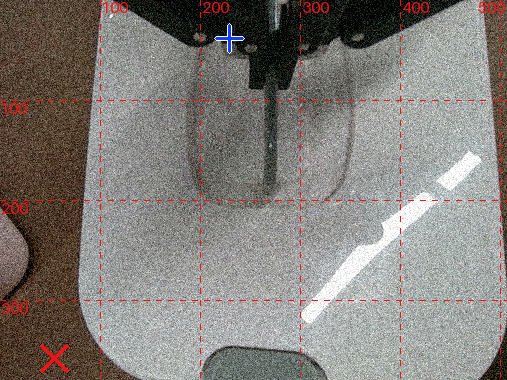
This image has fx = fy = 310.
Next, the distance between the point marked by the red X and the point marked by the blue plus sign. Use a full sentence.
The estimated distance from the point marked by the blue plus sign to the point marked by the red X is 414 millimeters.
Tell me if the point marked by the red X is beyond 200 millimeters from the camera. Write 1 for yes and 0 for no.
1
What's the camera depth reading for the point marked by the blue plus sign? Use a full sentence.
The distance between the lens and the point marked by the blue plus sign is 118 millimeters.
